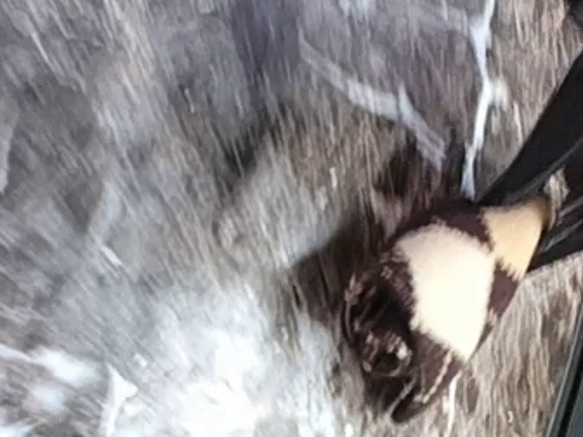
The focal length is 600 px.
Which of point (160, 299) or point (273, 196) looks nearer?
point (160, 299)

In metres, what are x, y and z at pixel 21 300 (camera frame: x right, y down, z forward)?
(-0.067, 0.020, 0.137)

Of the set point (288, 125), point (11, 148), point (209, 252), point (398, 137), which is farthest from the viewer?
point (398, 137)

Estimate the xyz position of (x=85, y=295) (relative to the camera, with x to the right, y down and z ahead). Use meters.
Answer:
(-0.053, 0.020, 0.146)

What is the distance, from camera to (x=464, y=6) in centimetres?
24.6

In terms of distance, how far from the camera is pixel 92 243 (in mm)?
149

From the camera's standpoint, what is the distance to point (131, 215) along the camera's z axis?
0.510ft

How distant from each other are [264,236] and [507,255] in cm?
7.4

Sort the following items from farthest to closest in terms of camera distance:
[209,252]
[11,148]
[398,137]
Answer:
[398,137]
[209,252]
[11,148]

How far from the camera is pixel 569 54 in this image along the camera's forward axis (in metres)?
0.293

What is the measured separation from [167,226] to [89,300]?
1.18 inches

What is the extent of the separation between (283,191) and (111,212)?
0.054m

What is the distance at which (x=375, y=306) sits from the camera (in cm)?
16.2

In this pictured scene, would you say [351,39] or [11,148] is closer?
[11,148]

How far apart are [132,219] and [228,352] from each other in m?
0.046

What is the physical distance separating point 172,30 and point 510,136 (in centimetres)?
15.5

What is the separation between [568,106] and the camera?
15.7 cm

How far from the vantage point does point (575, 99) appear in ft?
0.508

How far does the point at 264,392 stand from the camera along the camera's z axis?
0.555ft

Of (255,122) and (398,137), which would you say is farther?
(398,137)

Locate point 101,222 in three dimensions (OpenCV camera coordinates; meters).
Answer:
(-0.050, 0.001, 0.151)

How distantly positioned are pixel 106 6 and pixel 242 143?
2.26 inches

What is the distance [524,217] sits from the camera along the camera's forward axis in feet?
0.583
